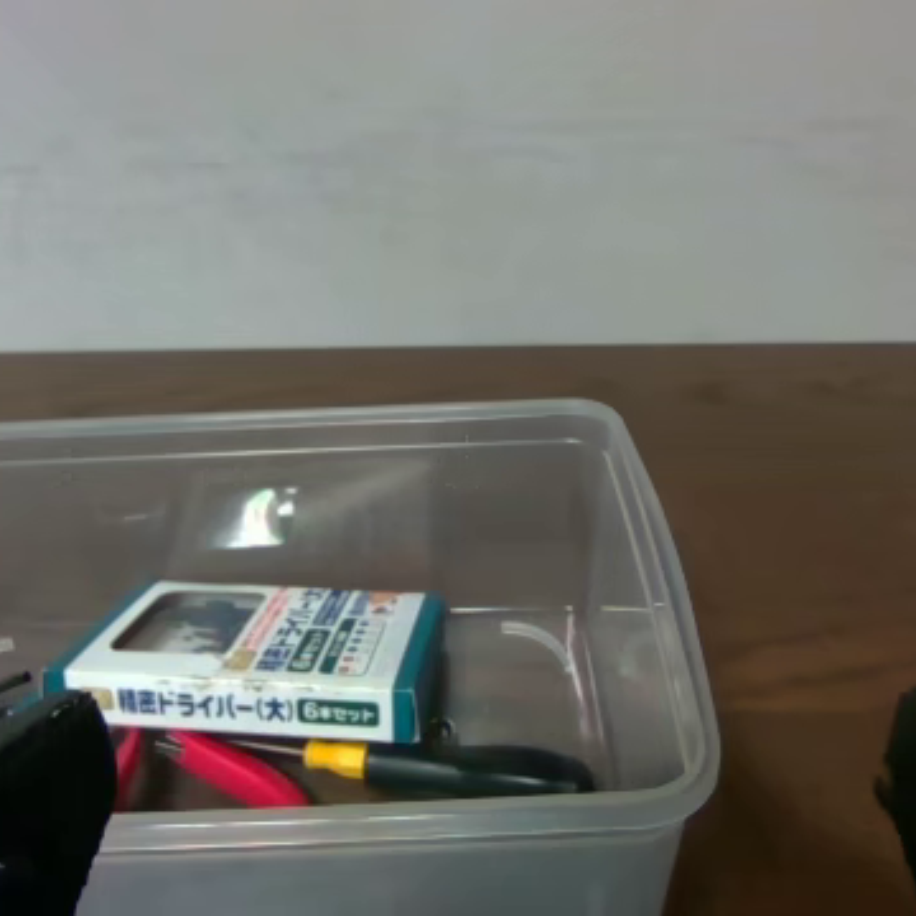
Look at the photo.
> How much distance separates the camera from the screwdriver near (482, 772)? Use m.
0.27
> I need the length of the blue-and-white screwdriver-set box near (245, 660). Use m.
0.13
